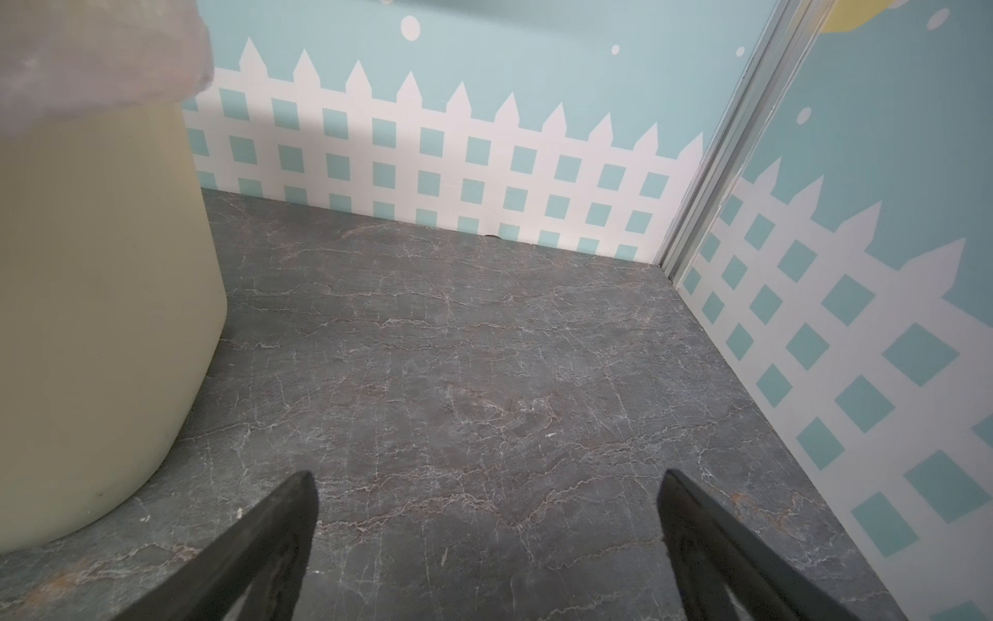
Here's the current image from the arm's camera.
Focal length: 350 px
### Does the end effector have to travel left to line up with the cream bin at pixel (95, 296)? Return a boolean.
True

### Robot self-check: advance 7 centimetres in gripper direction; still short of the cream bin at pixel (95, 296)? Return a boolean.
False

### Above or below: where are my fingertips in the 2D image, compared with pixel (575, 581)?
Above

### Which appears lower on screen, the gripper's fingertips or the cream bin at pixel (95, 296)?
The gripper's fingertips

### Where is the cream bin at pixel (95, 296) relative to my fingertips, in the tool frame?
Left: 15.6 centimetres; up: 2.8 centimetres; forward: 5.9 centimetres

